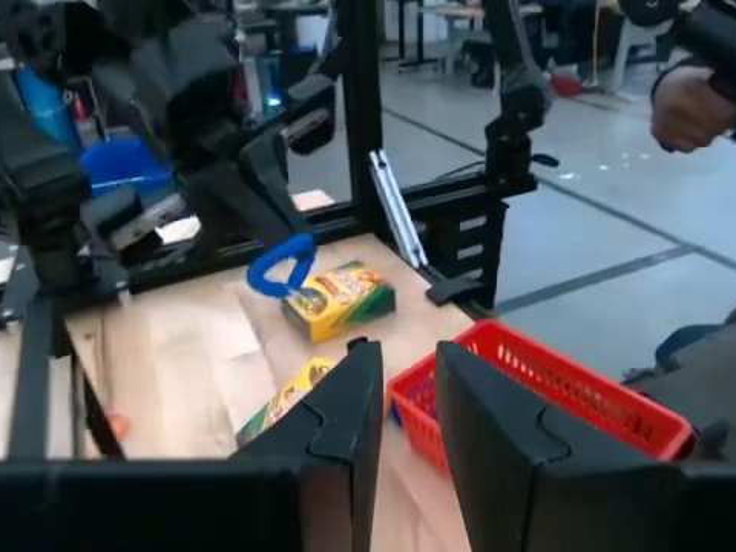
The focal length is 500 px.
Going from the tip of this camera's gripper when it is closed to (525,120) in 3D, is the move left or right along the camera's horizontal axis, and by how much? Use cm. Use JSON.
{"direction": "right", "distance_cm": 20.8}

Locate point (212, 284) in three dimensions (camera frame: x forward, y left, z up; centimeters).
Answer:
(56.4, 17.7, -1.0)

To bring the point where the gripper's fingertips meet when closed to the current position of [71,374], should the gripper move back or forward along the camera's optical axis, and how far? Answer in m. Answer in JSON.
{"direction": "forward", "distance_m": 0.118}

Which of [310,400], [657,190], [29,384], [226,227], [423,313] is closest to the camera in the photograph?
[310,400]

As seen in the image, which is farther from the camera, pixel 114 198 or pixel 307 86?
pixel 307 86

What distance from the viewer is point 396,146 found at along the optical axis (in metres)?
3.642

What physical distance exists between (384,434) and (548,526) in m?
0.327

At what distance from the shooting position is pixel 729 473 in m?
0.035

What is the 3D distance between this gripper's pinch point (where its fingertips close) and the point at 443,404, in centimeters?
1.6

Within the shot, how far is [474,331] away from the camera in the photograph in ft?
1.237

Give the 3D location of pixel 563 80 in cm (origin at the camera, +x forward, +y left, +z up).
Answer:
(488.9, -192.7, 192.7)

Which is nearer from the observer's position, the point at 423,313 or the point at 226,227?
the point at 226,227

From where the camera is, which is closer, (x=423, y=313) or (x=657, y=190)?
(x=423, y=313)

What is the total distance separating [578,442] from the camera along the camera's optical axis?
0.062m

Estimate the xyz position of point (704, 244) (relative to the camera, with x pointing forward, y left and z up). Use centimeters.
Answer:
(228.7, -156.0, 14.5)

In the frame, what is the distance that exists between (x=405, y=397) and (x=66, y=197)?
38.3cm

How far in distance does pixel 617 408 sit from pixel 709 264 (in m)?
2.235

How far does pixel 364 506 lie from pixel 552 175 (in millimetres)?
3322

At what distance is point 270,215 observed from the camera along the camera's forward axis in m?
0.301

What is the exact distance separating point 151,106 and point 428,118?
4.134m

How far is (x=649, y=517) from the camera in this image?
0.038m

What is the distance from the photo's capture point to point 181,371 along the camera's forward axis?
0.441m

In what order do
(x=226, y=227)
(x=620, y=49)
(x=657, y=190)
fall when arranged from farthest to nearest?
(x=620, y=49)
(x=657, y=190)
(x=226, y=227)

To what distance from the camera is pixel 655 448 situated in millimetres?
306

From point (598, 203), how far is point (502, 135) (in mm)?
2312

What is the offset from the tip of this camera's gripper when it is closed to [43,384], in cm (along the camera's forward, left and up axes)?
(6.3, 12.4, -1.8)

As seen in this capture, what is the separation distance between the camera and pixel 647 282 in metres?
2.040
